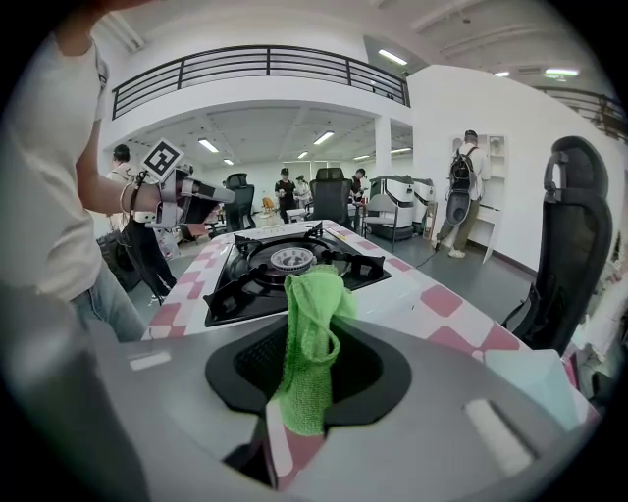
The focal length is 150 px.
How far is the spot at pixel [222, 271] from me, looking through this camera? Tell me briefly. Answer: 0.7 feet from the camera.
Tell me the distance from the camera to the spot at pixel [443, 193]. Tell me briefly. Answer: Maybe 7.1 feet.
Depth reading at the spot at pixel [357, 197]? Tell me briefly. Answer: 9.8 feet from the camera.
